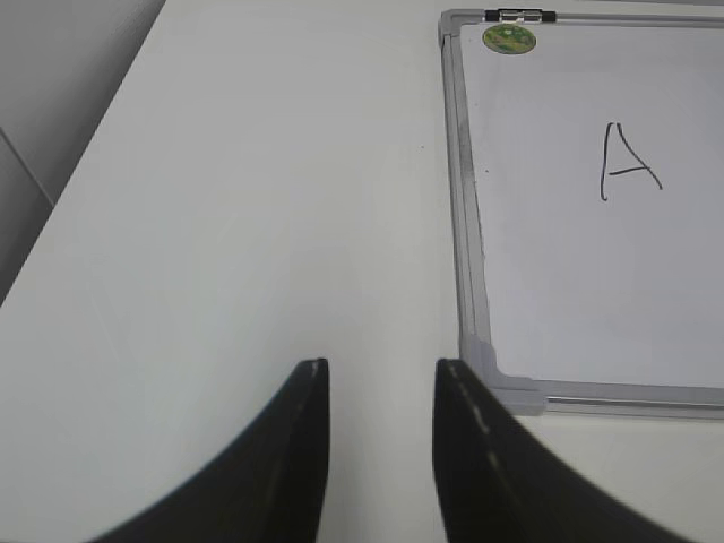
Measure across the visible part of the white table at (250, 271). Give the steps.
Actual size ≈ 31.7 cm
Endpoints: (23, 271), (453, 271)
Size in the image = 453 − 23 = 430 px
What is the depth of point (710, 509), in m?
0.315
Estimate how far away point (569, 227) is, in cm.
43.7
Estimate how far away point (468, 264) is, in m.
0.415
